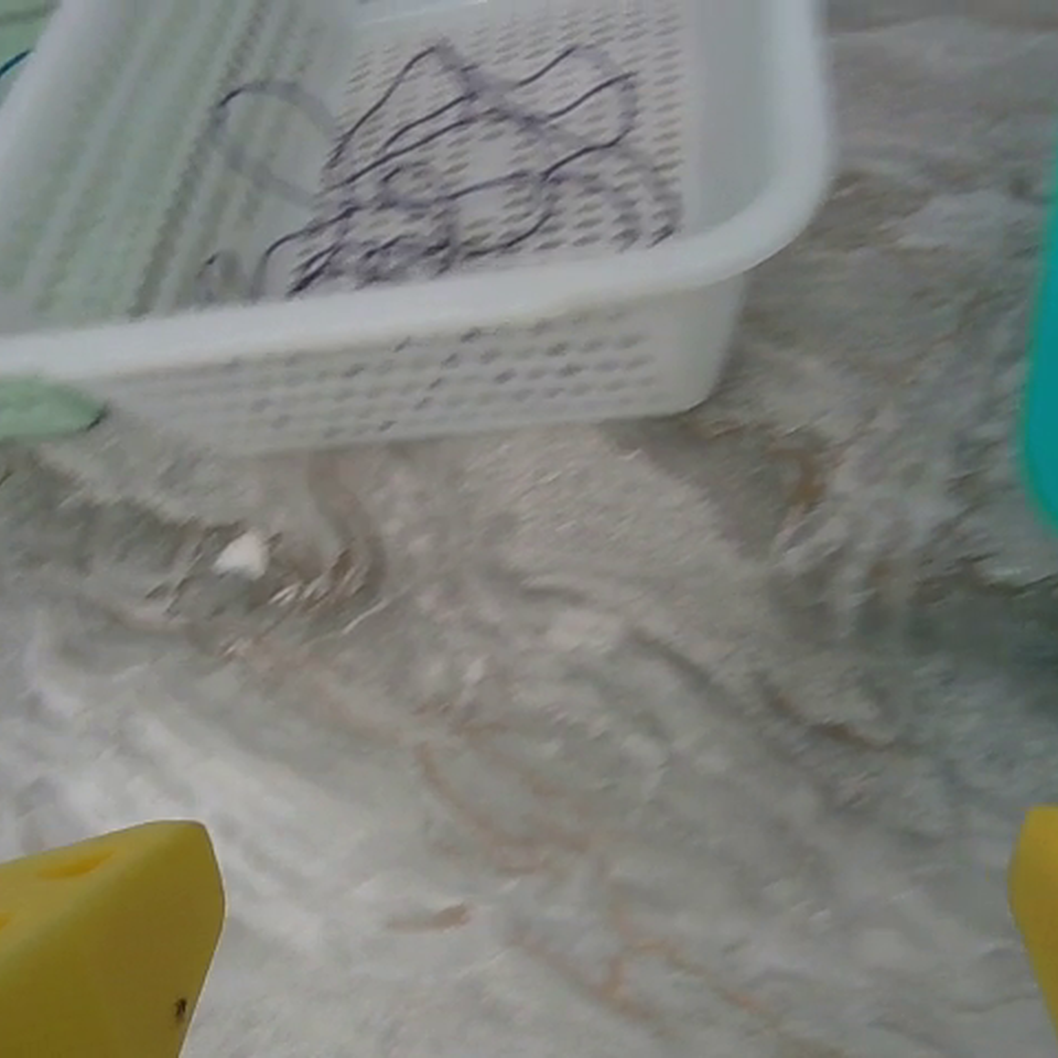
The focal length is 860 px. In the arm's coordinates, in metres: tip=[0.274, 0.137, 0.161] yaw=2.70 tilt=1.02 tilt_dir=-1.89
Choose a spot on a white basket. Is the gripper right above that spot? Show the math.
White basket: at (448, 364)
Where the gripper would land: (735, 973)
Error right in the image ≈ -0.061 m
Error up in the image ≈ 0.156 m
Image right, in the arm's axes = (cos(yaw), sin(yaw)) = (cos(2.70), sin(2.70)) = (-0.904, 0.427)
Image up, in the arm's axes = (-sin(yaw), cos(yaw)) = (-0.427, -0.904)
Move = error right × image right + error up × image up = -0.061 × (-0.904, 0.427) + 0.156 × (-0.427, -0.904) = (-0.011, -0.167) m
Target = tip + move = (0.274, 0.137) + (-0.011, -0.167) = (0.263, -0.030) m
Length of the move = √((-0.011)² + (-0.167)²) = 0.167 m
Lined up (within 0.02 m)? 0.167 ≥ 0.02, so no
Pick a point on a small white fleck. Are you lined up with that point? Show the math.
Small white fleck: at (236, 552)
Where the gripper would land: (735, 973)
Error right in the image ≈ -0.166 m
Error up in the image ≈ 0.142 m
Image right, in the arm's axes = (cos(yaw), sin(yaw)) = (cos(2.70), sin(2.70)) = (-0.904, 0.427)
Image up, in the arm's axes = (-sin(yaw), cos(yaw)) = (-0.427, -0.904)
Move = error right × image right + error up × image up = -0.166 × (-0.904, 0.427) + 0.142 × (-0.427, -0.904) = (0.089, -0.199) m
Target = tip + move = (0.274, 0.137) + (0.089, -0.199) = (0.363, -0.062) m
Length of the move = √(0.089² + (-0.199)²) = 0.218 m
Lined up (within 0.02 m)? 0.218 ≥ 0.02, so no
